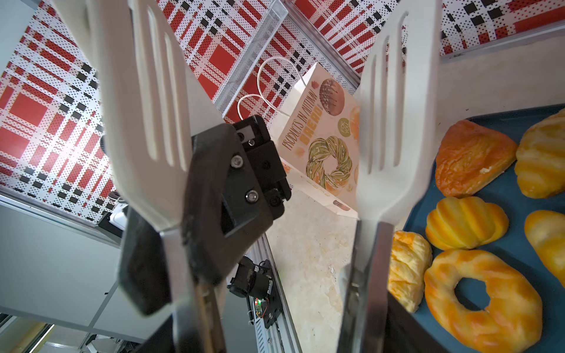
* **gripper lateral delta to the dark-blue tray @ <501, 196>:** right by 30.2 cm
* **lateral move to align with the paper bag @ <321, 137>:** right by 7.3 cm
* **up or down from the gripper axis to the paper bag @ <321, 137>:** down
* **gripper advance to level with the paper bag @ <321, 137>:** 31.5 cm
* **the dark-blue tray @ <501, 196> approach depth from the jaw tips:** 16.7 cm
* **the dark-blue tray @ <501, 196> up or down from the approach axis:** down
